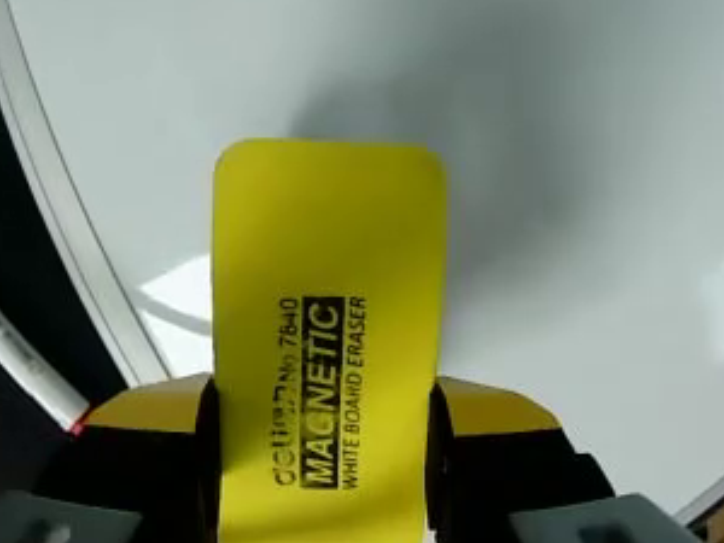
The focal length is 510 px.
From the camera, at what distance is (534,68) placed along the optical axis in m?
0.157

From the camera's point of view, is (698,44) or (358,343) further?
(698,44)

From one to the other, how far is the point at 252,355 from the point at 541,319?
0.390 ft

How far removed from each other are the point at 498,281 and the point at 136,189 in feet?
0.419

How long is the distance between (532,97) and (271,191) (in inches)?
4.30

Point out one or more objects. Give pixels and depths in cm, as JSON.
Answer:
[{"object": "yellow eraser", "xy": [331, 300], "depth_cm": 9.5}]

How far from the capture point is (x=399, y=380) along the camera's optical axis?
0.322 ft

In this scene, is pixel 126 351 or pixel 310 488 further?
pixel 126 351

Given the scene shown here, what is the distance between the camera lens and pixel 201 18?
5.78 inches

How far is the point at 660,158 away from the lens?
0.549ft

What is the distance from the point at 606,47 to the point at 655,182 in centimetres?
5.4

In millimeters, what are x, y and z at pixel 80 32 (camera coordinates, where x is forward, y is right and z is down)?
(144, -99, -80)

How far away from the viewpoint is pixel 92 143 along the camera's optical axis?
15.4 cm

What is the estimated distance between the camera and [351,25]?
151mm

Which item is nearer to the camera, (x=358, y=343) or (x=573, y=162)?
(x=358, y=343)

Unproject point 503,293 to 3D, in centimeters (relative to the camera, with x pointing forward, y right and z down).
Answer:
(17.4, 4.9, 0.9)

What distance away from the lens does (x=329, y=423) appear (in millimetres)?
97

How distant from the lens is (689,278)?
180mm
